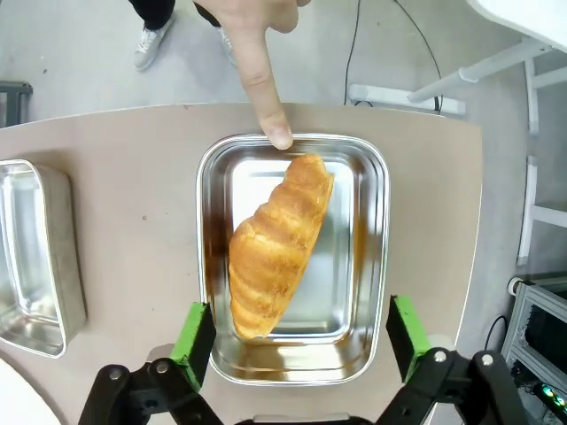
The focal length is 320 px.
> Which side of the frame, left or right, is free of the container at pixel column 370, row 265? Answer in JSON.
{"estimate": "left"}
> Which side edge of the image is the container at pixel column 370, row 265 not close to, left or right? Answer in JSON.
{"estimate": "left"}
